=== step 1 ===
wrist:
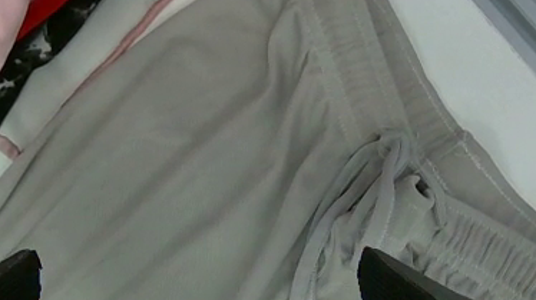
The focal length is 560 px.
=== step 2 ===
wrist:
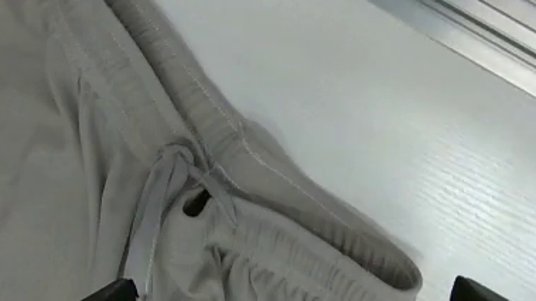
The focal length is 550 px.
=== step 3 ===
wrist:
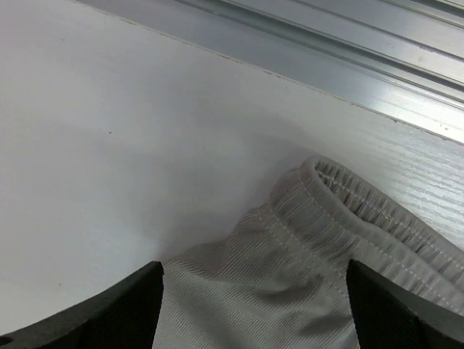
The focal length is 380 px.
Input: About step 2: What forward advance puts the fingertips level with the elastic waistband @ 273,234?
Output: 11.0 centimetres
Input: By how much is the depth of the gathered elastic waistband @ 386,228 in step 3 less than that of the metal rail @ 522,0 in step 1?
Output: 16.8 centimetres
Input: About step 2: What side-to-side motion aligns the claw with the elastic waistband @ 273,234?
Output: 1.0 centimetres left
